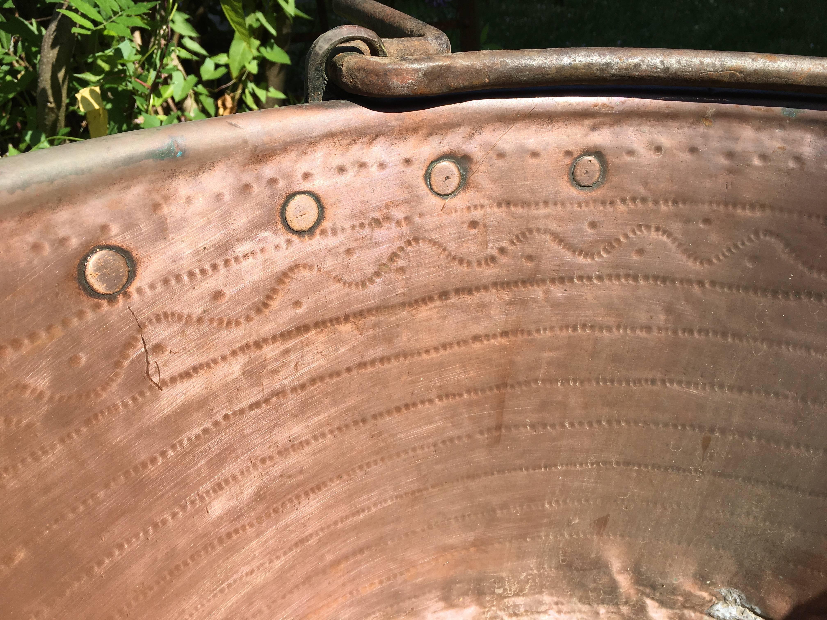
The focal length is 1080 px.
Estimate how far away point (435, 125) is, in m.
0.443
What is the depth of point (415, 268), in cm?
46.3
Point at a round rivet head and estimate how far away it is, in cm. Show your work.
Position in the image: (106, 271)
Endpoints: (80, 282), (133, 259)
Size in the image = sqrt((133 - 80)^2 + (282 - 259)^2) = 58 px
Real size: about 2.2 cm
Distance from the camera = focal length * real size / size in the image = 1080 * 2.2 / 58 = 41.0 cm
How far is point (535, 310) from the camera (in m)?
0.486
